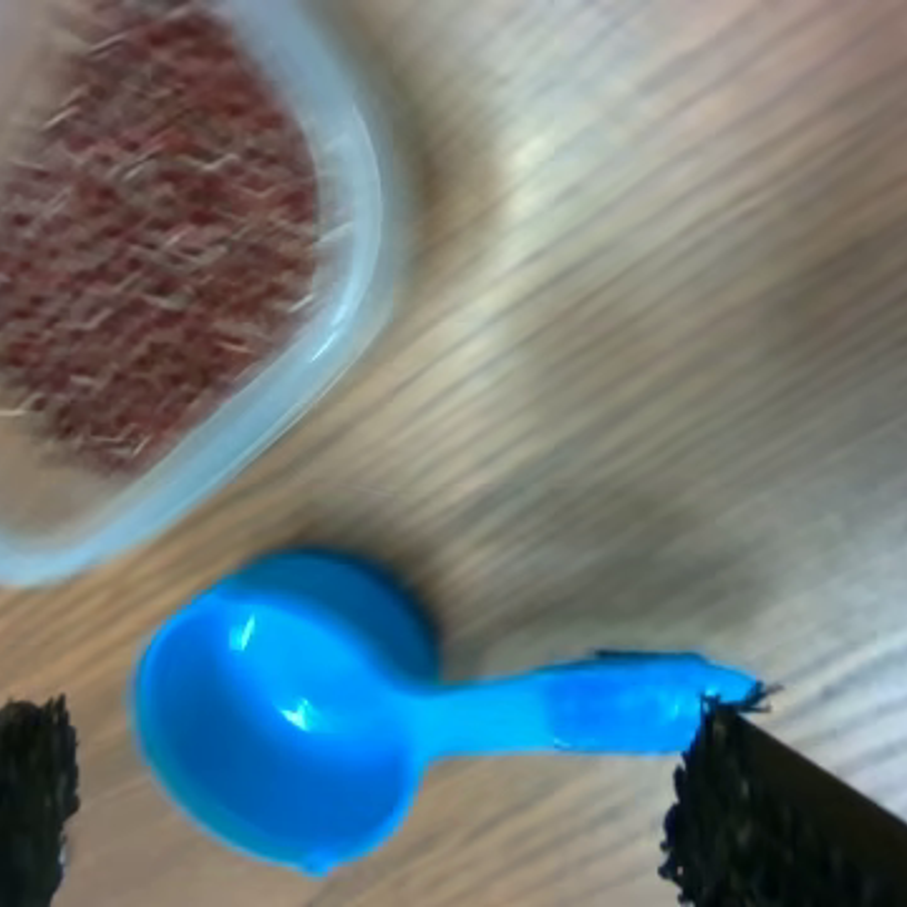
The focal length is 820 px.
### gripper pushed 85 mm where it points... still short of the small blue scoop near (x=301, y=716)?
Yes

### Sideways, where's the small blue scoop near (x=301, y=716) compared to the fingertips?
28 mm left

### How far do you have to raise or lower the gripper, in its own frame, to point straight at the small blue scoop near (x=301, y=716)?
112 mm down

